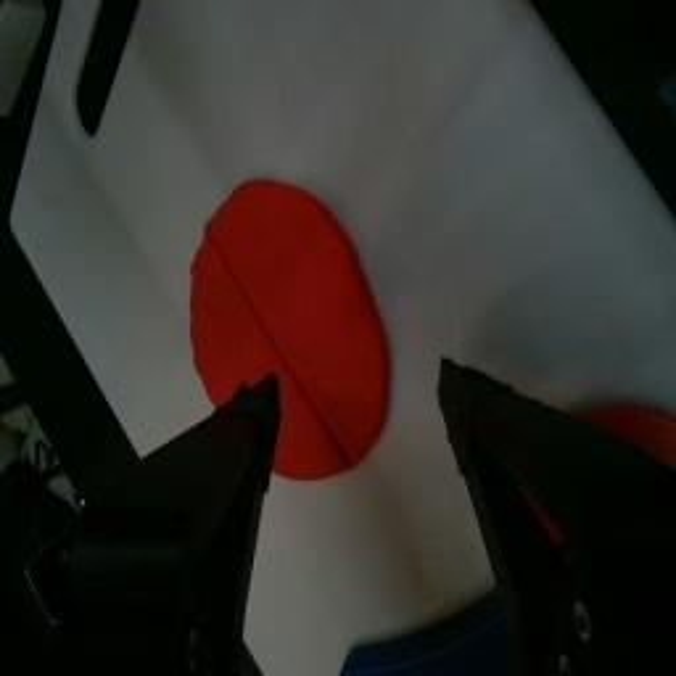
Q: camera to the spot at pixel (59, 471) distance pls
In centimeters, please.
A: The camera sees the spot at pixel (59, 471) at a depth of 34.8 centimetres.
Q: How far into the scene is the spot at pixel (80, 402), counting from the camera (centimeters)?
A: Looking through the camera, the spot at pixel (80, 402) is about 30.6 centimetres away.
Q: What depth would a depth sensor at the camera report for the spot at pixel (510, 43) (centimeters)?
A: Relative to the camera, the spot at pixel (510, 43) sits at a depth of 12.7 centimetres.
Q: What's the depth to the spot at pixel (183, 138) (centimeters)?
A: The distance from the camera to the spot at pixel (183, 138) is 20.2 centimetres.
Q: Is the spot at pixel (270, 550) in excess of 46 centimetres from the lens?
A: No.
